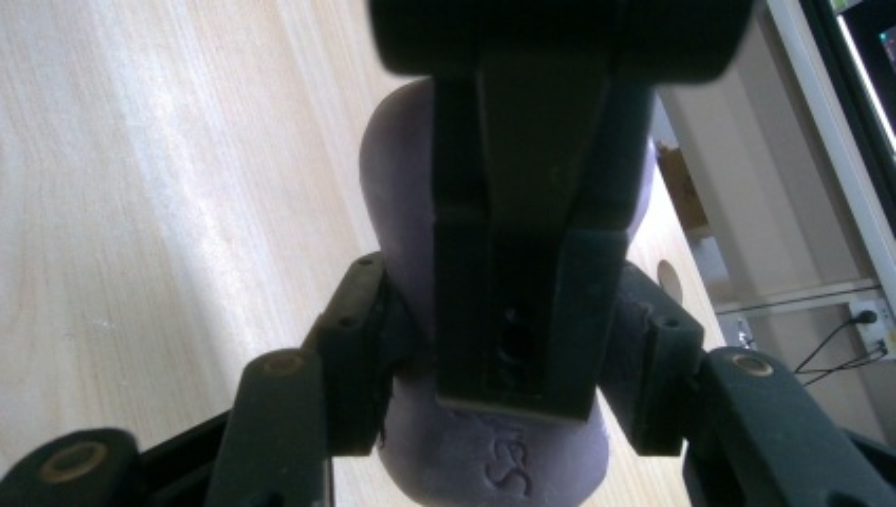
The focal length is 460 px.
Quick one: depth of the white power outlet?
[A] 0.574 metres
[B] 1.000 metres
B
